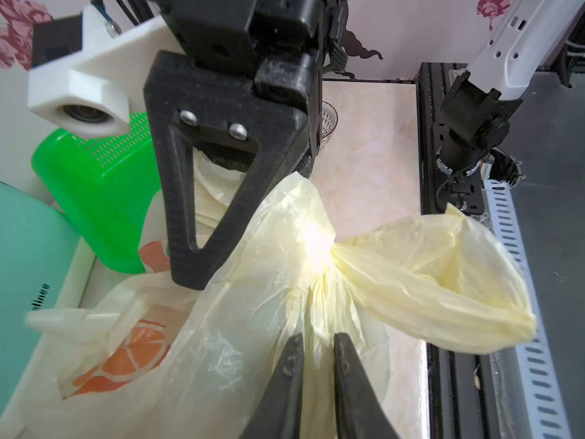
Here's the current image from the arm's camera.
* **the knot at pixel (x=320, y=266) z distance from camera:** 0.112 metres.
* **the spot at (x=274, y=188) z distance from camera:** 0.104 metres.
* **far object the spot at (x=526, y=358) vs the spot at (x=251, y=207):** The spot at (x=526, y=358).
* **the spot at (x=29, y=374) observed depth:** 0.337 metres.
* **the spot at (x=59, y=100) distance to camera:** 0.121 metres.
